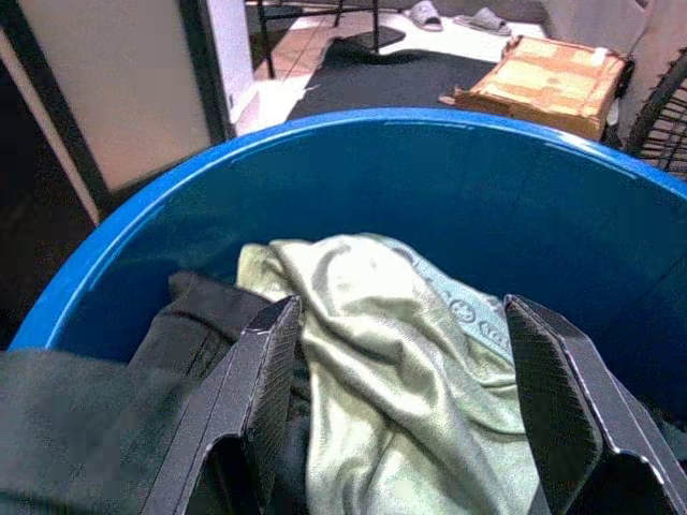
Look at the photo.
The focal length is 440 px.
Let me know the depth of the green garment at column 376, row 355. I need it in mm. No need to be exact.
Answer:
It's about 186mm away.
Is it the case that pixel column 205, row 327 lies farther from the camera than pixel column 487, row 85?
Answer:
Nope
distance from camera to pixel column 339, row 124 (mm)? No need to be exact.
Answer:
Roughly 240mm from the viewpoint.
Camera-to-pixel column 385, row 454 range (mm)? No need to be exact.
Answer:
Estimated at 163mm.
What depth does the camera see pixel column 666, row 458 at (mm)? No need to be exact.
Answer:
Approximately 64mm.
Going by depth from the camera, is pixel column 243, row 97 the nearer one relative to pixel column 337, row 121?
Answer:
Nope
